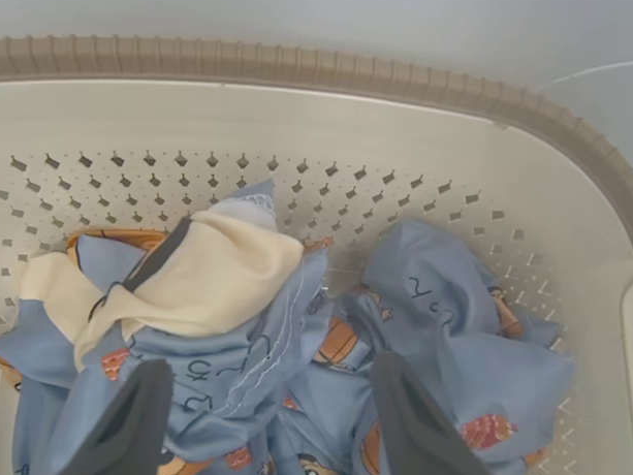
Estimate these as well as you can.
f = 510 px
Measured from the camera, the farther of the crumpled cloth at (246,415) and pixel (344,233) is pixel (344,233).
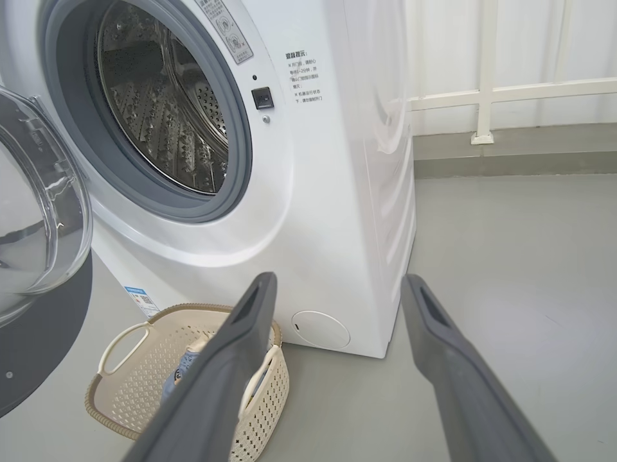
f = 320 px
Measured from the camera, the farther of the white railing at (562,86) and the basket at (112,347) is the white railing.
